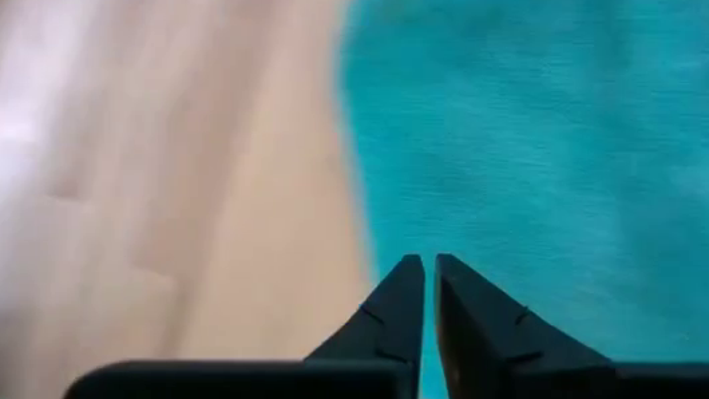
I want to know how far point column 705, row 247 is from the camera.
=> about 16.0 centimetres
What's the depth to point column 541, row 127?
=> about 19.0 centimetres
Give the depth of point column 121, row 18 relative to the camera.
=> about 27.9 centimetres
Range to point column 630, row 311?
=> about 16.2 centimetres
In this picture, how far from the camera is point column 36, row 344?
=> about 24.1 centimetres
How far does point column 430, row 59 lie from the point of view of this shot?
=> about 21.3 centimetres
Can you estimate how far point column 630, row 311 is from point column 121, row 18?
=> about 32.0 centimetres
